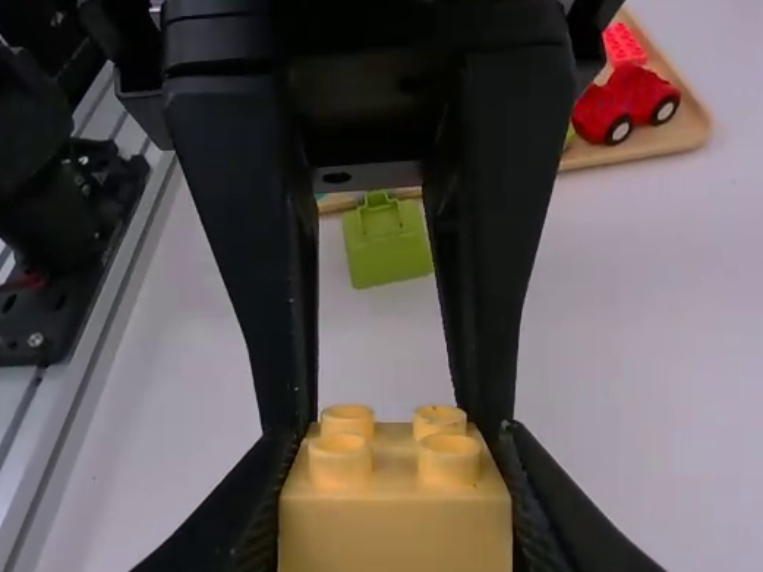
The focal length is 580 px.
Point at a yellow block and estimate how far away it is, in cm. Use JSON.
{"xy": [385, 509], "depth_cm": 7.3}
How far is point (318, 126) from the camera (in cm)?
12.3
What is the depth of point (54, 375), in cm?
37.6
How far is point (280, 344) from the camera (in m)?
0.096
